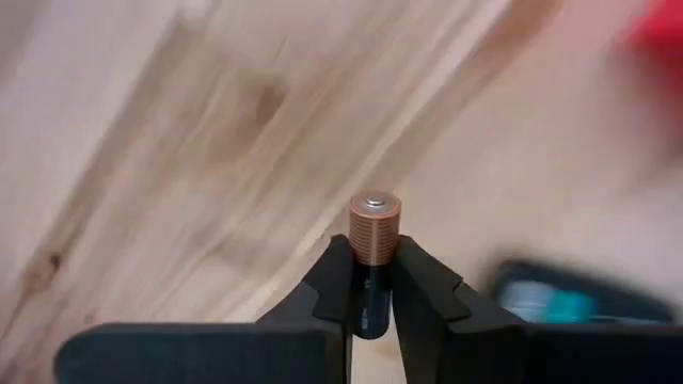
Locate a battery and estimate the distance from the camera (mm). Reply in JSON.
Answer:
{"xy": [372, 237], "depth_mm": 94}

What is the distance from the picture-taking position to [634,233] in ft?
0.57

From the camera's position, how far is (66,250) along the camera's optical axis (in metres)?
0.14

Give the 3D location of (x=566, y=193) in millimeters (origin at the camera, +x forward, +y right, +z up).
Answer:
(159, 103, 1)

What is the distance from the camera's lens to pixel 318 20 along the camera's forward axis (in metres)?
0.12

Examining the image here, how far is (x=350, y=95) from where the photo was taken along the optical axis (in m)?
0.13

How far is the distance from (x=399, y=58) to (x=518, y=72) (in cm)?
4.9

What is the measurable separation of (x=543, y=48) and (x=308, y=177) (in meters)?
0.11

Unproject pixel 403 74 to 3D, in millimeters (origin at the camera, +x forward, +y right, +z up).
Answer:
(131, 23, 46)

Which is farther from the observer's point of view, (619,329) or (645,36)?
(645,36)

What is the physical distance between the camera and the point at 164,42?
0.12m

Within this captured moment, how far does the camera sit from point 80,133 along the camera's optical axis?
12.3 cm

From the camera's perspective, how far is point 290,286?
0.16 metres

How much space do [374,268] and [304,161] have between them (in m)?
0.06

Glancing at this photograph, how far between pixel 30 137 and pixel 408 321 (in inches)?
5.57

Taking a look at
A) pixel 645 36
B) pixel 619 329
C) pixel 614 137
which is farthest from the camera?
pixel 614 137

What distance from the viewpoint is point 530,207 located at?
15.9 centimetres

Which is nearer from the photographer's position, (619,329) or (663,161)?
(619,329)
